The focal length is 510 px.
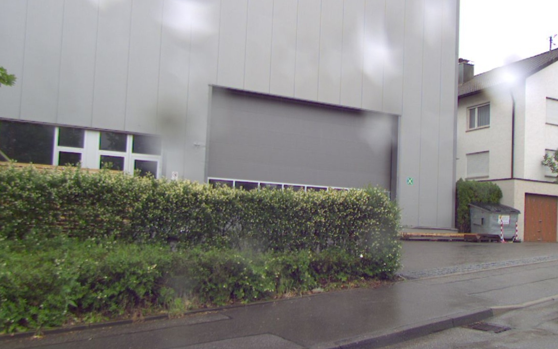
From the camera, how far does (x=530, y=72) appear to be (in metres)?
26.3

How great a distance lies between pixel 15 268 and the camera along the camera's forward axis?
5678mm

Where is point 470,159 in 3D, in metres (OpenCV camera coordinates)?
(11.37, -0.86, 29.90)

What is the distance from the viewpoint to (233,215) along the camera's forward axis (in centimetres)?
807

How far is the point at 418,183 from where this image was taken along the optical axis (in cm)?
2119

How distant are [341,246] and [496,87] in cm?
2346

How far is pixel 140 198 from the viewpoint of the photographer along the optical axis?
7.40m

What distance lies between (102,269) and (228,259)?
1.65m

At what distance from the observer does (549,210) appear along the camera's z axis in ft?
76.3

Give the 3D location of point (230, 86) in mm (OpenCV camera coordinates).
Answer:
(-1688, -2964, 18162)

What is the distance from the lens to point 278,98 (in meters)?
19.4

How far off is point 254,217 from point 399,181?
13710 millimetres

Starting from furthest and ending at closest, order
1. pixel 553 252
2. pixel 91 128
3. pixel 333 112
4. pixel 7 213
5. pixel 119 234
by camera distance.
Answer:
pixel 333 112 → pixel 91 128 → pixel 553 252 → pixel 119 234 → pixel 7 213

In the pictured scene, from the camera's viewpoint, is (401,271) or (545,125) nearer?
(401,271)

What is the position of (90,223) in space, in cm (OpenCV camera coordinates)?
(-280, 71, 767)

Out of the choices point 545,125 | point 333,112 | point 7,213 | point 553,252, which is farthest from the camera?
point 545,125

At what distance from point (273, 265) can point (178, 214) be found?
1.62 meters

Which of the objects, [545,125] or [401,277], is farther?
[545,125]

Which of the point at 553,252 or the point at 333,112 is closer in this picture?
the point at 553,252

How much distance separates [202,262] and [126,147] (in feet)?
34.7

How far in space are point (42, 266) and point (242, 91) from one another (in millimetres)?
13564

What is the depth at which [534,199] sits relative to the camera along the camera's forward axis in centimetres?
2290

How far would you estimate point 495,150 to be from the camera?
2809 cm
